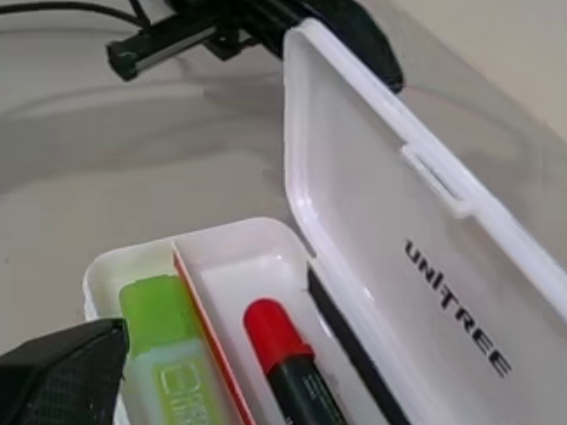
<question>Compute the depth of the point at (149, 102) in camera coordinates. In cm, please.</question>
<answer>39.3 cm.</answer>
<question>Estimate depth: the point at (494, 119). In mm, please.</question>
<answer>407 mm.</answer>
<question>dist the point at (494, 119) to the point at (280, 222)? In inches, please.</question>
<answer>6.8 in.</answer>
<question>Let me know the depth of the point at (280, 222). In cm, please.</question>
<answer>30.5 cm.</answer>
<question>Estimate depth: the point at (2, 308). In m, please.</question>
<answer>0.284 m.</answer>
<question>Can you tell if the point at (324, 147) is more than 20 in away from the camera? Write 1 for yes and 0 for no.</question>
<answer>0</answer>
